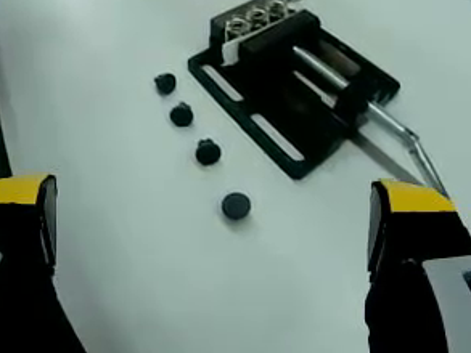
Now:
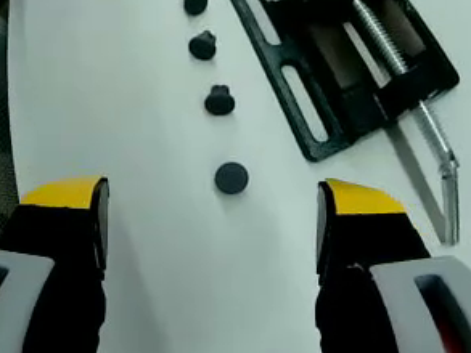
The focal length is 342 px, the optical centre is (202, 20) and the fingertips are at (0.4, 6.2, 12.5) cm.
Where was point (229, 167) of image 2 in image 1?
[232, 197]
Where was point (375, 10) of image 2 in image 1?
[313, 51]
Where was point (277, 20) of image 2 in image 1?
[234, 82]
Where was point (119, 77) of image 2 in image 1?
[115, 153]
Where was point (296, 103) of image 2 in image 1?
[270, 138]
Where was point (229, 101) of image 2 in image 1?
[215, 149]
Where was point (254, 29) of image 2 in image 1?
[219, 93]
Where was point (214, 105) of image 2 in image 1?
[204, 154]
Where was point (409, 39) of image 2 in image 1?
[346, 65]
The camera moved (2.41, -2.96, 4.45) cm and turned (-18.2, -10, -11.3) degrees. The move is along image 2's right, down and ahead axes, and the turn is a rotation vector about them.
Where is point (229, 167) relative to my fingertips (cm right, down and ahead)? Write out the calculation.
In image 1: (232, 197)
Lens distortion: too large to triangulate
Depth by eye ≈ 17.9 cm
Right of the camera ≈ 1.5 cm
Down from the camera ≈ 8.3 cm
Offset = (right, down, depth) - fingertips = (1.5, 8.3, 17.9) - (0.4, 6.2, 12.5) = (1.1, 2.1, 5.4) cm
Between the fingers? no
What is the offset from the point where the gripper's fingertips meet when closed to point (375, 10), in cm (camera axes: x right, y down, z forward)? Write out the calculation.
In image 1: (313, 51)
Lens distortion: too large to triangulate
Depth by eye ≈ 22.2 cm
Right of the camera ≈ 12.3 cm
Down from the camera ≈ -0.7 cm
Offset = (right, down, depth) - fingertips = (12.3, -0.7, 22.2) - (0.4, 6.2, 12.5) = (11.9, -6.9, 9.7) cm
Between the fingers? no
